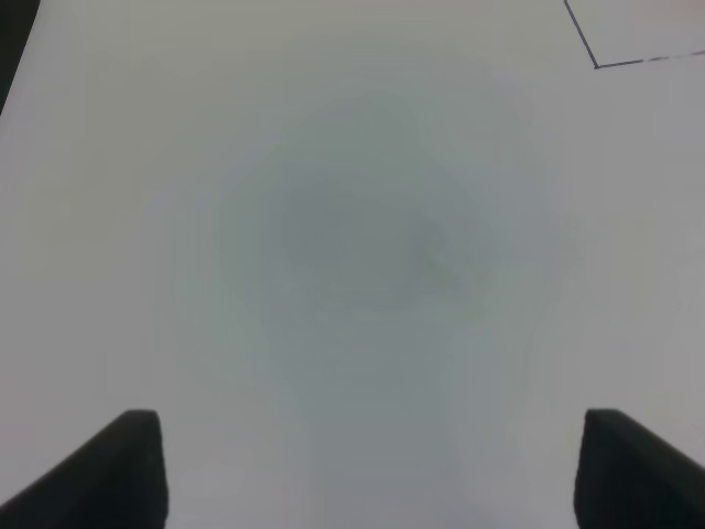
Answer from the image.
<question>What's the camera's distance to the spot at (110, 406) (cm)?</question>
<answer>35.7 cm</answer>
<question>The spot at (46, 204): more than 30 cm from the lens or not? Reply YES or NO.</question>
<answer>YES</answer>
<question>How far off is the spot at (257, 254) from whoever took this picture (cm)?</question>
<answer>40.3 cm</answer>
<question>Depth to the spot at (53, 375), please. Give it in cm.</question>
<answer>36.7 cm</answer>
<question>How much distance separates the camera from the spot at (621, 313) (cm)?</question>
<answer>37.0 cm</answer>
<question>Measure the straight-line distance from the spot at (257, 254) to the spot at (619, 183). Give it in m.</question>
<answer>0.226 m</answer>
